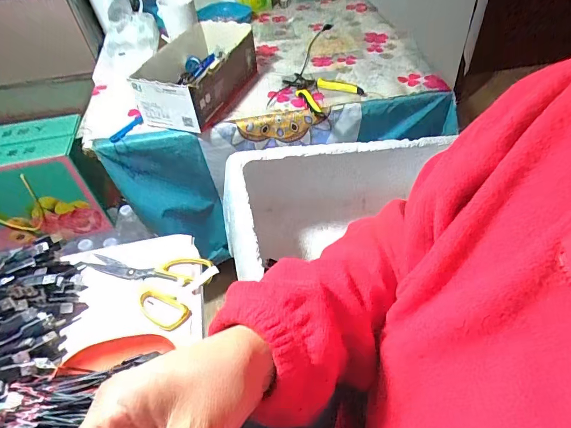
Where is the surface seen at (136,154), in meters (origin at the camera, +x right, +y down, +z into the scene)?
(-0.274, -0.110, 0.728)

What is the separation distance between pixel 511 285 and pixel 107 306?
47.1 centimetres

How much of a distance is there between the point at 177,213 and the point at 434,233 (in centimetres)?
68.5

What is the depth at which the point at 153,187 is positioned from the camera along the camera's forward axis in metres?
0.798

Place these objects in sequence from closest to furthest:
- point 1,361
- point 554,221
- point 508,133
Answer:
point 554,221 < point 508,133 < point 1,361

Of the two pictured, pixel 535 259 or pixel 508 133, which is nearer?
pixel 535 259

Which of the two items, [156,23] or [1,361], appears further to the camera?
[156,23]

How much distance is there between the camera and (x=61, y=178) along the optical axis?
844mm

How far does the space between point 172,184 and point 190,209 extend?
0.265 feet

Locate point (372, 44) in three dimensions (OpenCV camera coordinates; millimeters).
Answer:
(208, -404, 890)

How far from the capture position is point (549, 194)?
201mm

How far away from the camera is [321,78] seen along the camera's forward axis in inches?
30.45

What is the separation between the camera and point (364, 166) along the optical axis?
0.742m

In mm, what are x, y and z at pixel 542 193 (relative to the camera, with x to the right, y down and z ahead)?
(148, -12, 206)

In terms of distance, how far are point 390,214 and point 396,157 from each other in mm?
407

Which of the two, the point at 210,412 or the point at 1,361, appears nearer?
the point at 210,412

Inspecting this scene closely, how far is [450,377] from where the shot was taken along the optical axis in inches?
8.95

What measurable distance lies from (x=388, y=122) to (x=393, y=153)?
8.9 cm

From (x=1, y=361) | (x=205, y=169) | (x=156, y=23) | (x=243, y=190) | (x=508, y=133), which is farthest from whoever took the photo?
(x=156, y=23)

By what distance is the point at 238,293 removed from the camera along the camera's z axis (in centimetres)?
27.0

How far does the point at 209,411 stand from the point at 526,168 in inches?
8.90

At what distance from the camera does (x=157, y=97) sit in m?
0.675

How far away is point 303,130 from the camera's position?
744mm
